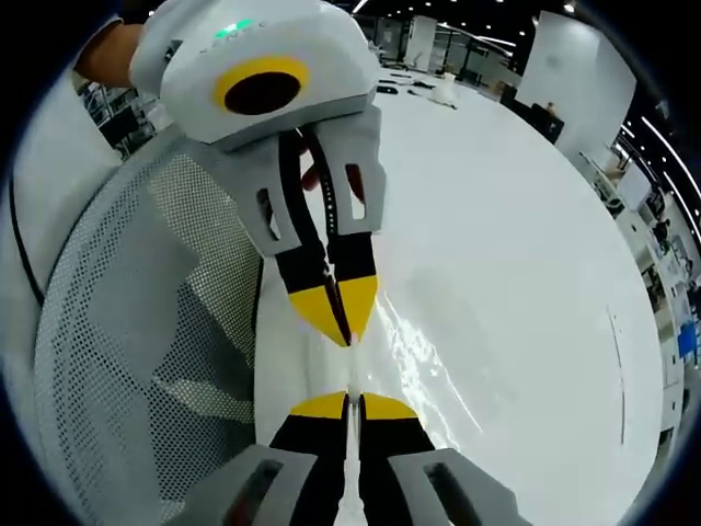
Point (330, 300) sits 12.4 centimeters from the camera.
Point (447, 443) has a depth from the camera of 15.3 centimeters.
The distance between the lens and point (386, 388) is 17.8 centimeters.
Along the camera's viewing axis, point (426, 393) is 17.6 centimeters out.
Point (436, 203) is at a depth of 29.4 centimeters.
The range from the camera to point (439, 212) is 28.6 centimeters.
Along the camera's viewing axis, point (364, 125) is 8.6 centimeters out.
